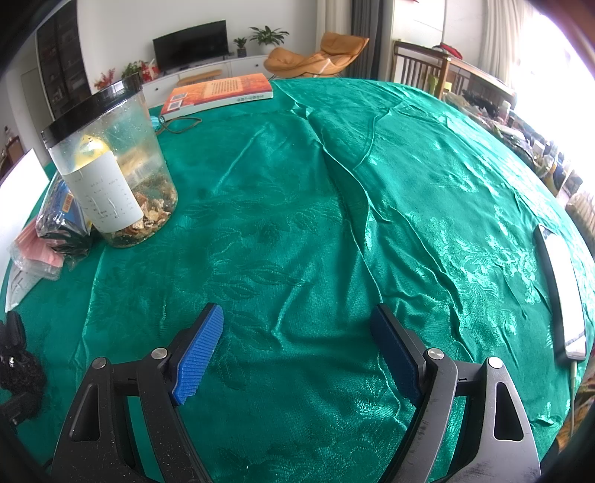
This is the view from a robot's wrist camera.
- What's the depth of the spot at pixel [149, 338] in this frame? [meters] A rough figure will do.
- 0.11 m from the camera.
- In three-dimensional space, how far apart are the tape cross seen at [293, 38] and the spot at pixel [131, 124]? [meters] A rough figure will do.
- I can't see the tape cross here.
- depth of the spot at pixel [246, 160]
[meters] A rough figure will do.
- It's roughly 0.21 m from the lens.
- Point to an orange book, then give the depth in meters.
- [219, 93], 0.33 m
